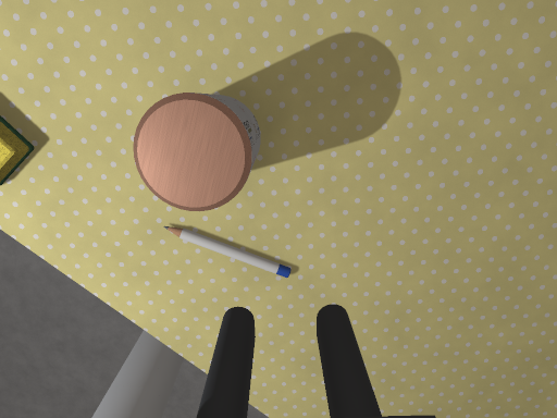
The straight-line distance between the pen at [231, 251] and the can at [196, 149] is 15.1 cm.
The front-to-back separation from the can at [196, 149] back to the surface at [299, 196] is 12.3 cm.
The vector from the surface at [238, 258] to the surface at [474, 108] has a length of 25.8 cm.
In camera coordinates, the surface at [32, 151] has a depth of 32.1 cm.
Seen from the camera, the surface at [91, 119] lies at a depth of 31.2 cm.
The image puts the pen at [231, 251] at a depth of 34.0 cm.
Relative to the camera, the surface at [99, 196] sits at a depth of 33.4 cm.
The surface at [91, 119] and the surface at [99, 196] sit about 7.3 cm from each other.
